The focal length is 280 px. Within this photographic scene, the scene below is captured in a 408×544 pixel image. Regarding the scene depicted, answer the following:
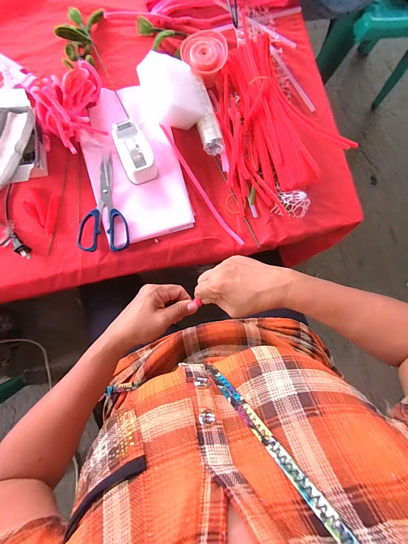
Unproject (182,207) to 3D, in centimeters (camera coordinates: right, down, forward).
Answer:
(-3.9, -11.5, 49.5)

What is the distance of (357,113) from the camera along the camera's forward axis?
1123mm

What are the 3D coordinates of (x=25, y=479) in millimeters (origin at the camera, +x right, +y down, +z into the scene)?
(-190, 221, 294)

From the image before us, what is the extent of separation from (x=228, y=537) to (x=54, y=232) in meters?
0.47

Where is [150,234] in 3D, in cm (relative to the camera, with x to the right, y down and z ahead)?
(-9.5, -6.7, 49.0)

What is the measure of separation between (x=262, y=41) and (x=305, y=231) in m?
0.36

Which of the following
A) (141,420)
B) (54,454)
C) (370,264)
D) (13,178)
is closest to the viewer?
(141,420)

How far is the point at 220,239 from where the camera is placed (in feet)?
1.66

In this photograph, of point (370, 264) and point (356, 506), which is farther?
point (370, 264)

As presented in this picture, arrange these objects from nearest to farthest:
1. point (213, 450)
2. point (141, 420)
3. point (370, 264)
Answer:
1. point (213, 450)
2. point (141, 420)
3. point (370, 264)

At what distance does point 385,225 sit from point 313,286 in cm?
97.3

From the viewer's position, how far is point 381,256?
1.08m

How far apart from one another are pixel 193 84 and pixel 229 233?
273 millimetres

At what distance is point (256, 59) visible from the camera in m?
0.51

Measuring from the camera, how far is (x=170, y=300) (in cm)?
38.9

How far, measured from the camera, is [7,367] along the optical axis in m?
0.93

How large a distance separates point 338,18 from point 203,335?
88.2cm

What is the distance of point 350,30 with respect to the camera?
0.72 m

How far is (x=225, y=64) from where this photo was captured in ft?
1.75

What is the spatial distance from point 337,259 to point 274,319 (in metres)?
0.67

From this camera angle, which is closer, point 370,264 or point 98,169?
point 98,169

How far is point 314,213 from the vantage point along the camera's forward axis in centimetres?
52.4

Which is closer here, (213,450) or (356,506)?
(356,506)
